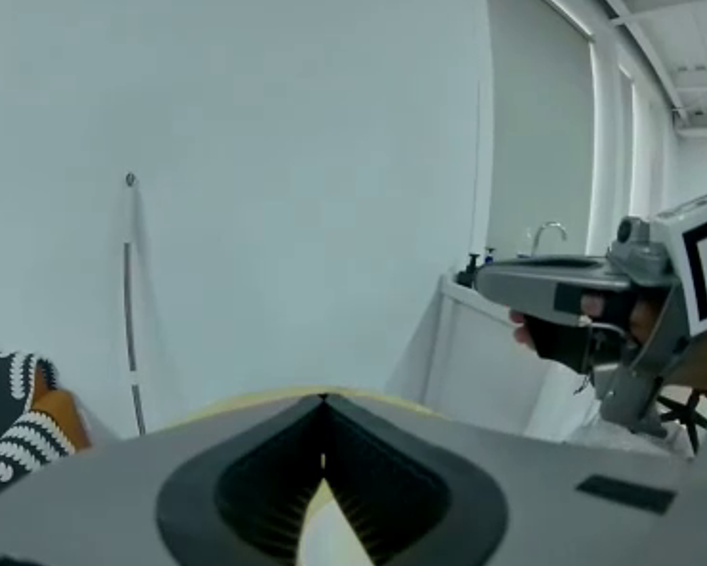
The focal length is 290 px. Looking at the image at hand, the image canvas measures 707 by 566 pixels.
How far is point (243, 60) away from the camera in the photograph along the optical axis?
596 millimetres

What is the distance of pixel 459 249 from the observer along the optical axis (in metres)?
1.07

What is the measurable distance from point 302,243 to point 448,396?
82.6 centimetres

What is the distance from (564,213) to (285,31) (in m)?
1.56

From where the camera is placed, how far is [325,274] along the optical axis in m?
0.87

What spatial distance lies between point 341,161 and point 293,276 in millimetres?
365

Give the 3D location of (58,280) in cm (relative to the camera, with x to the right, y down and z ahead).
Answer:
(-78.6, 1.1, 54.9)

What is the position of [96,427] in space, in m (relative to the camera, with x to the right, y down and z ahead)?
(-0.820, 0.498, 0.688)

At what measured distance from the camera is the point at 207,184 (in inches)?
25.90

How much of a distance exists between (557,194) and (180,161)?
1.65m

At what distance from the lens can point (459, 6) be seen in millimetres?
795

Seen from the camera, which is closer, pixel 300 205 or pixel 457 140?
pixel 300 205

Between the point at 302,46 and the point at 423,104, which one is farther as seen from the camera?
the point at 423,104

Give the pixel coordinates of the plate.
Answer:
[344,561]

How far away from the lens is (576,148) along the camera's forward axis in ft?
4.30

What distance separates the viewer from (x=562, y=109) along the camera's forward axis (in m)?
1.20

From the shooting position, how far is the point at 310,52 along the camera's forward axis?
2.159ft

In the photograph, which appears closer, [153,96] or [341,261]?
[153,96]
